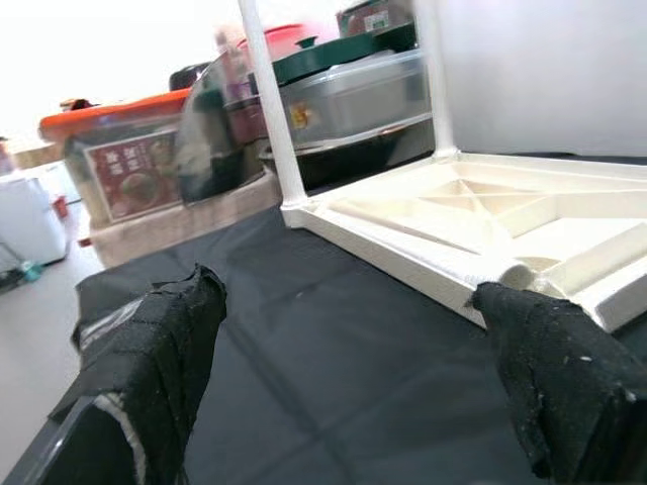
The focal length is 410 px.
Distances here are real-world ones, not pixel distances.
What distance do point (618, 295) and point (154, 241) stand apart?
908 millimetres

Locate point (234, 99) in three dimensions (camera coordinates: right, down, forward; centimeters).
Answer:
(-25.4, -38.7, 108.4)

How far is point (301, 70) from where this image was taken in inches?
32.30

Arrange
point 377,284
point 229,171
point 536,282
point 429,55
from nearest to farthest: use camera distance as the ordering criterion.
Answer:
point 536,282 → point 377,284 → point 429,55 → point 229,171

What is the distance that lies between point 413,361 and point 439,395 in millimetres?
36

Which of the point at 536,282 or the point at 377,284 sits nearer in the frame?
the point at 536,282

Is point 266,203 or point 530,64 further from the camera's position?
point 266,203

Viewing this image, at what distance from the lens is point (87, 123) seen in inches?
35.41

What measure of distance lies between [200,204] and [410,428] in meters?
0.853

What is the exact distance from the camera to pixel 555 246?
0.405 meters

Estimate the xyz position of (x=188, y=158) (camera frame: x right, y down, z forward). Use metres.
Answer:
(-0.335, -0.211, 0.978)

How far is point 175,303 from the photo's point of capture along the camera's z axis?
8.1cm

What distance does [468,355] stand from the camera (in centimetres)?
29.9

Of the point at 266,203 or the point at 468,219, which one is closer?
the point at 468,219

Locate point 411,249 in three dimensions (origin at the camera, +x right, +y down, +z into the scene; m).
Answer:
(0.075, 0.001, 0.392)

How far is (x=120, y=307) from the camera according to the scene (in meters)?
0.502

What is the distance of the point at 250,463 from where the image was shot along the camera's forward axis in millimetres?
256

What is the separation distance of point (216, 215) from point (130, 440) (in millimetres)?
996

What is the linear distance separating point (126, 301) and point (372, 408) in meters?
0.371

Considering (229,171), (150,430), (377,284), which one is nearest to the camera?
(150,430)

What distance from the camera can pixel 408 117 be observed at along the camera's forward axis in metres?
0.834

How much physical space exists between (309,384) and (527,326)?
0.807 feet

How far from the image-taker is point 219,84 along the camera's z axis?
3.439 ft
